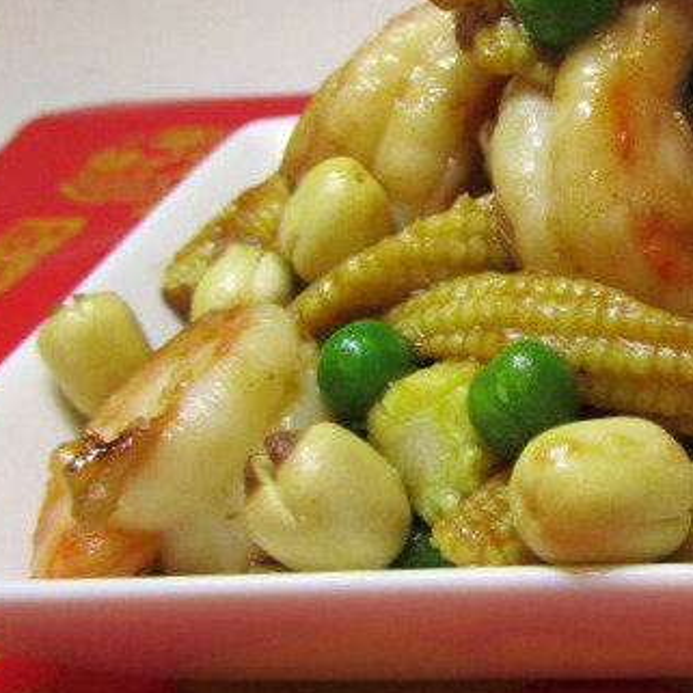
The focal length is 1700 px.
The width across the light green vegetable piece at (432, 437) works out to 0.014 metres.
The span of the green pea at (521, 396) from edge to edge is 0.010 metres.
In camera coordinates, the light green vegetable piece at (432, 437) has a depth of 0.157 metres.
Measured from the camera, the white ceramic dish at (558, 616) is 0.138 metres away.
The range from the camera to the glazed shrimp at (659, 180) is 0.156 metres.
